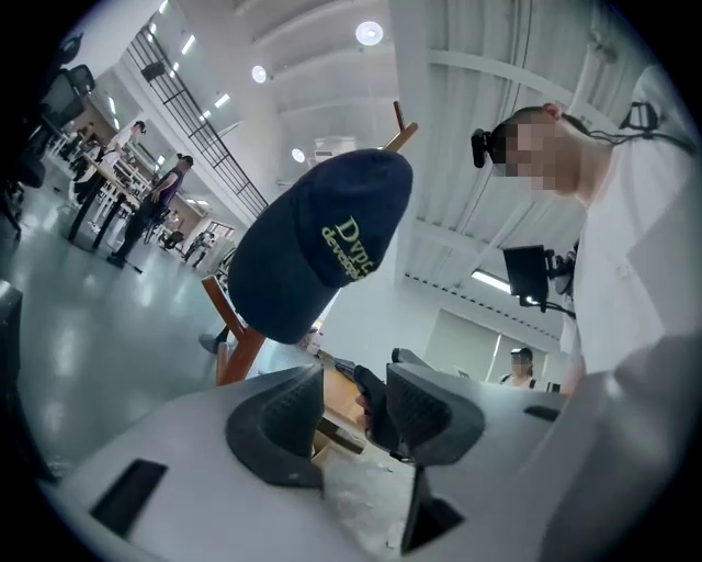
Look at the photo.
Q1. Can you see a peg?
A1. yep

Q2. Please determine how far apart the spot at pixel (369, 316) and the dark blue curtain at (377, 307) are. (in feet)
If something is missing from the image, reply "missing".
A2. missing

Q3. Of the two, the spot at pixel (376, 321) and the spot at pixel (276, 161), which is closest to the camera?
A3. the spot at pixel (376, 321)

